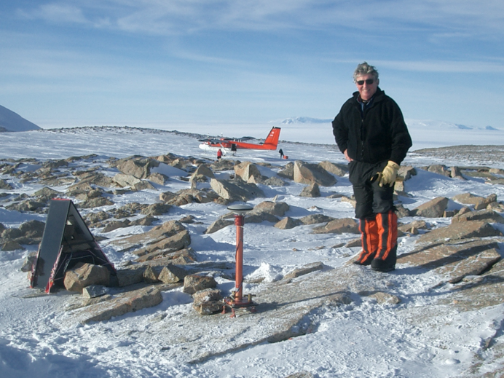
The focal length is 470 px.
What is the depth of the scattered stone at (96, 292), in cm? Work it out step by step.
Endpoints: (82, 293), (107, 288)
Actual size ≈ 26.7 cm
Size in pixels = √((107 − 82)² + (293 − 288)²) = 25 px
Depth = focal length × actual size / size in pixels = 470 × 26.7 / 25 = 502.0 cm
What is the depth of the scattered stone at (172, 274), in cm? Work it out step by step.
Endpoints: (159, 273), (186, 273)
Actual size ≈ 29.3 cm
Size in pixels = 186 − 159 = 27 px
Depth = focal length × actual size / size in pixels = 470 × 29.3 / 27 = 510.0 cm
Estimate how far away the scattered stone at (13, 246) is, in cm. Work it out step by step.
Endpoints: (0, 250), (22, 247)
Actual size ≈ 31.2 cm
Size in pixels = √((22 − 0)² + (250 − 247)²) = 22 px
Depth = focal length × actual size / size in pixels = 470 × 31.2 / 22 = 666.5 cm
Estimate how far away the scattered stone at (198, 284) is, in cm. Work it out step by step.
Endpoints: (183, 291), (216, 281)
Actual size ≈ 34.1 cm
Size in pixels = √((216 − 183)² + (291 − 281)²) = 34 px
Depth = focal length × actual size / size in pixels = 470 × 34.1 / 34 = 471.4 cm
